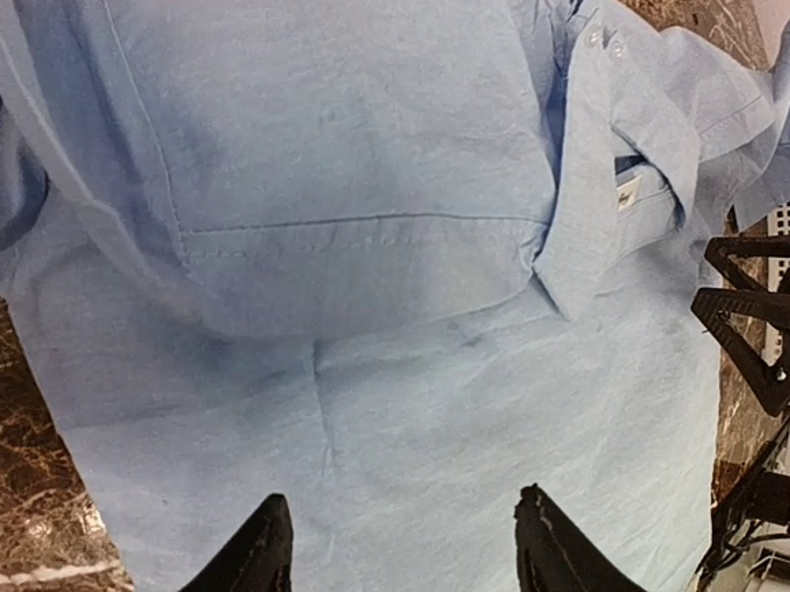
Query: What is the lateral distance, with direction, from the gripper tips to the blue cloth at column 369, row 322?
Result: 1 cm to the left
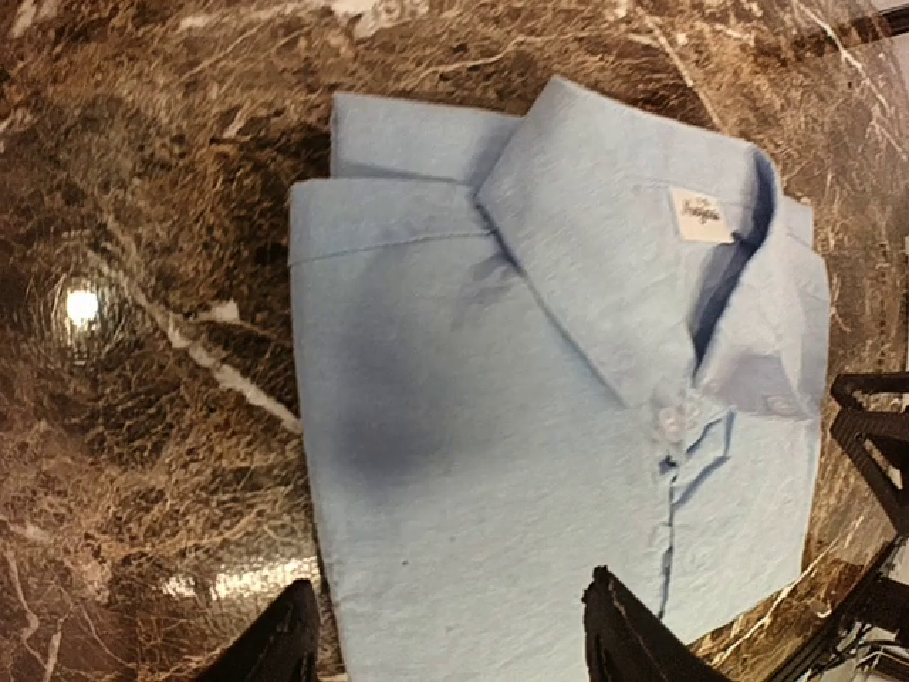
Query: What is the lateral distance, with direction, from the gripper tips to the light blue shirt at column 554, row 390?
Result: 3 cm to the right
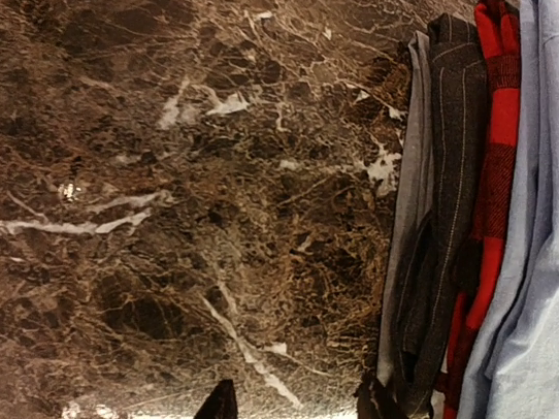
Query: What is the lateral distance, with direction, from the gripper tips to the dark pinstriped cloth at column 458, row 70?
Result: 8 cm to the right
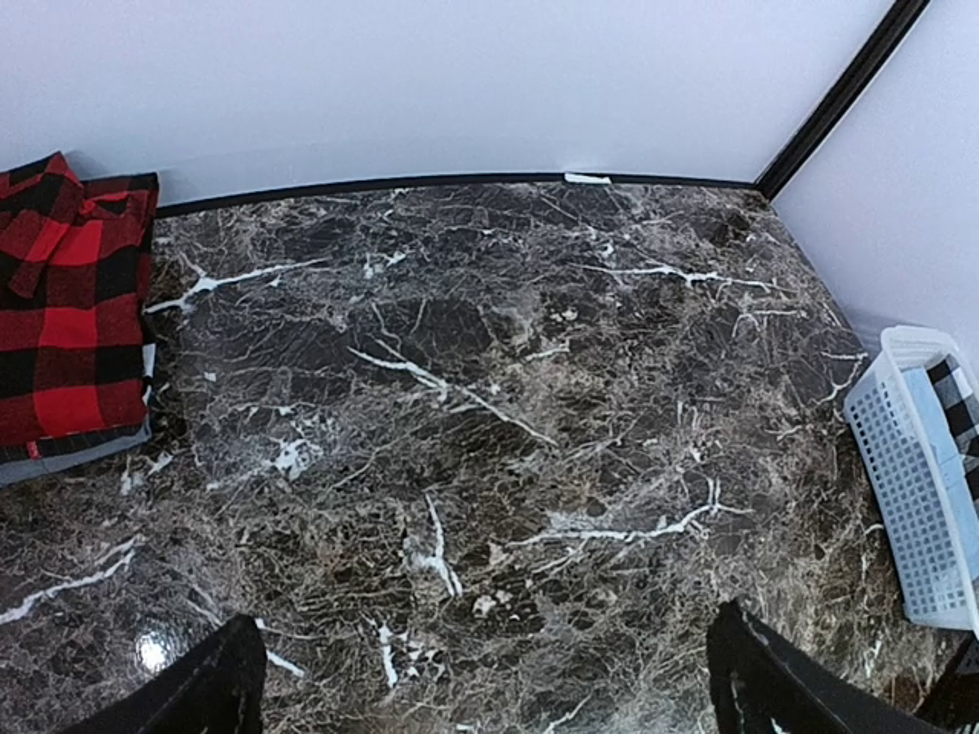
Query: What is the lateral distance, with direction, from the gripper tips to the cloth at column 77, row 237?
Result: 28 cm to the left
